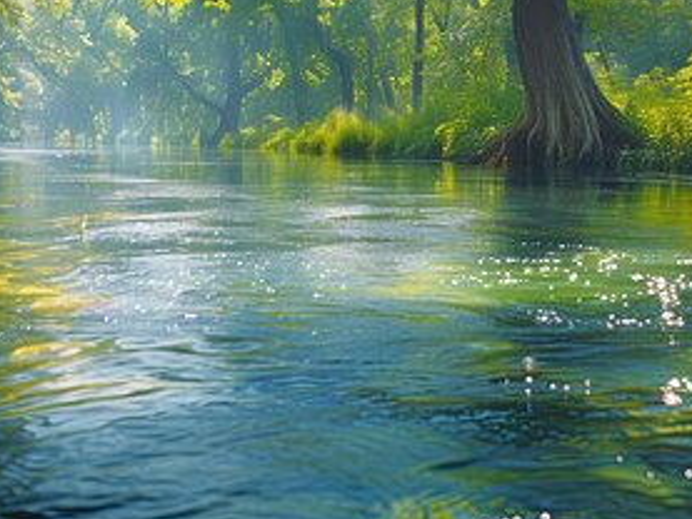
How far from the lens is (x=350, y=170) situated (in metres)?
25.3

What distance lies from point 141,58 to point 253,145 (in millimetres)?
15670

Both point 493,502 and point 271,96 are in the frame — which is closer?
point 493,502

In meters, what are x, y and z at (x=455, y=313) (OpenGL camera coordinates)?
(0.48, -0.24, -5.55)

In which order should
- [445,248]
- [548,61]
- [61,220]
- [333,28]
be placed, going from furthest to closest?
[333,28] > [548,61] > [61,220] > [445,248]

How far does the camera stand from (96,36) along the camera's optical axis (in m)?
77.7

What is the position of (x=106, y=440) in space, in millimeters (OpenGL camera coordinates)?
(-630, -475, -3281)

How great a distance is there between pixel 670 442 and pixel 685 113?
2117 cm

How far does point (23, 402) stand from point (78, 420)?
298mm

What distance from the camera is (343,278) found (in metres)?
6.78

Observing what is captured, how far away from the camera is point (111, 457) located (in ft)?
10.2

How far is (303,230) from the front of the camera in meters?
9.97

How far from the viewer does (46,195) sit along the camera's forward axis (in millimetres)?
15654

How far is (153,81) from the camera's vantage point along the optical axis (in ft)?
238

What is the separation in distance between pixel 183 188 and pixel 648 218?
26.7 feet

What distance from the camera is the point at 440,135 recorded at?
33150mm

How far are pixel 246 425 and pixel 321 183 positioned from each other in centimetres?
1583

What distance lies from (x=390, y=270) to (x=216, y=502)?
14.7ft

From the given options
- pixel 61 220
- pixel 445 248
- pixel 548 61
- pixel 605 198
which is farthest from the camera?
pixel 548 61

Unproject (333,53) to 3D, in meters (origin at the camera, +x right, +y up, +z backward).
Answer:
(-0.55, 8.92, -54.28)

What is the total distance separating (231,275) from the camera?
6.87m

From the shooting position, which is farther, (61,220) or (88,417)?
(61,220)
